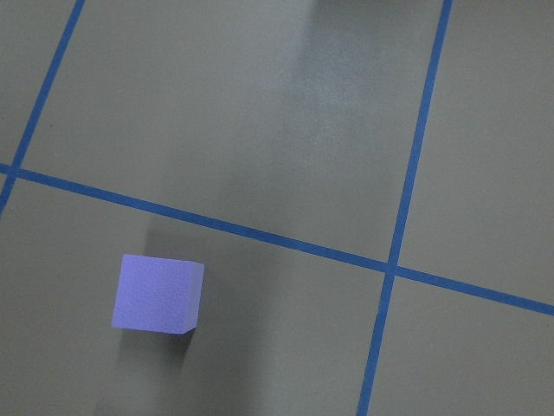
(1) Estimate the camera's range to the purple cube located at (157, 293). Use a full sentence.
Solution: From the viewpoint of this photo, the purple cube located at (157, 293) is 13.4 inches away.
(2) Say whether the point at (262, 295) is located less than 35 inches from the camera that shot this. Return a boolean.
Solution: True
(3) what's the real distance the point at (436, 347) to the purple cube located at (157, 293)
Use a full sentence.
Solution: Taking depth into account, the point at (436, 347) and the purple cube located at (157, 293) are 10.8 inches apart.
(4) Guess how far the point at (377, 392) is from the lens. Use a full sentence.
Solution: The z-distance from the camera to the point at (377, 392) is 15.4 inches.
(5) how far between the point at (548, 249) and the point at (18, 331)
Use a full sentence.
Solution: The estimated distance from the point at (18, 331) to the point at (548, 249) is 21.5 inches.
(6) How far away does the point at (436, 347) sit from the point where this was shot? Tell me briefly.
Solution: The depth at the point at (436, 347) is 15.7 inches.
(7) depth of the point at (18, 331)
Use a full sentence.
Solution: In camera coordinates, the point at (18, 331) has a depth of 15.4 inches.
